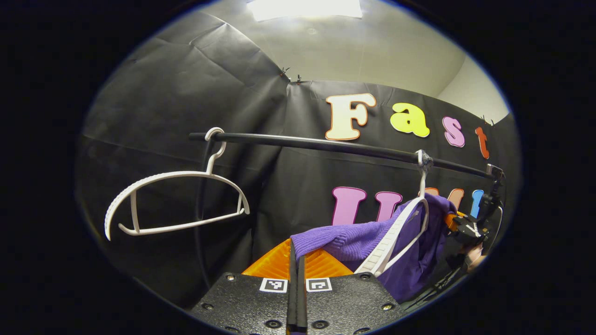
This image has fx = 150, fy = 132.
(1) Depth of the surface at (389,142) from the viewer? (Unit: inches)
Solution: 23 in
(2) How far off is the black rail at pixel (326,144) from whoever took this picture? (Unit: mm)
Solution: 195 mm
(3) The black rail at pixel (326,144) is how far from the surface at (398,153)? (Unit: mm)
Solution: 115 mm
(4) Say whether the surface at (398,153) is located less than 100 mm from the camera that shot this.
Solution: no
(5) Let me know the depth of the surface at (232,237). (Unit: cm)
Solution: 54 cm
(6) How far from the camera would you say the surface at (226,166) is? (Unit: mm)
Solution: 456 mm
